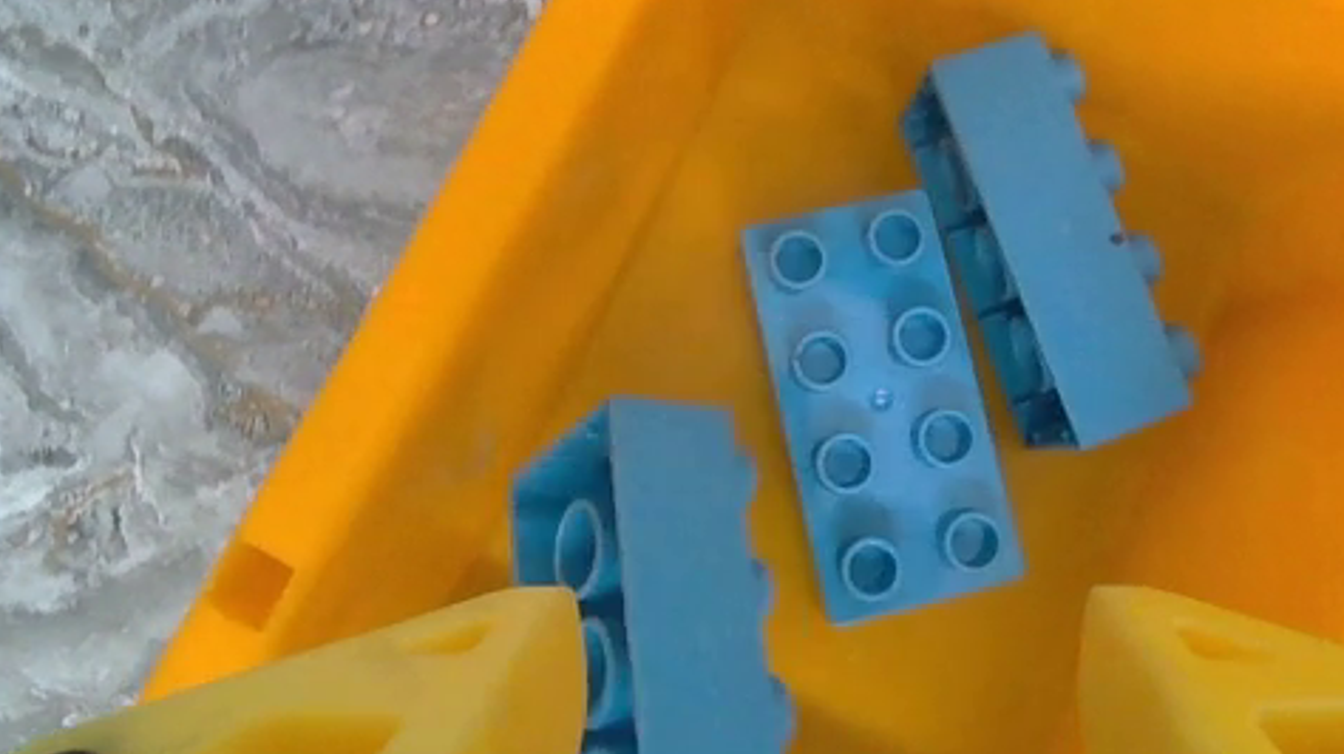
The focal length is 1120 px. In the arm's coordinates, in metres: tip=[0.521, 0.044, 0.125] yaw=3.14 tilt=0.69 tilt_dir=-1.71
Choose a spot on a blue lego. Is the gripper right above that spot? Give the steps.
Blue lego: pixel (676, 656)
Going straight down, the gripper lands at: (770, 573)
Offset right in the picture ≈ -0.013 m
Offset up in the picture ≈ -0.004 m
Picture right, in the arm's axes = (cos(yaw), sin(yaw)) = (cos(3.14), sin(3.14)) = (-1.000, 0.002)
Picture up, in the arm's axes = (-sin(yaw), cos(yaw)) = (-0.002, -1.000)
Move = offset right × picture right + offset up × picture up = -0.013 × (-1.000, 0.002) + (-0.004) × (-0.002, -1.000) = (0.013, 0.004) m
New position = tip + move = (0.521, 0.044) + (0.013, 0.004) = (0.534, 0.048) m
Distance to move = √(0.013² + 0.004²) = 0.014 m
Lined up (within 0.02 m)? 0.014 < 0.02, so yes
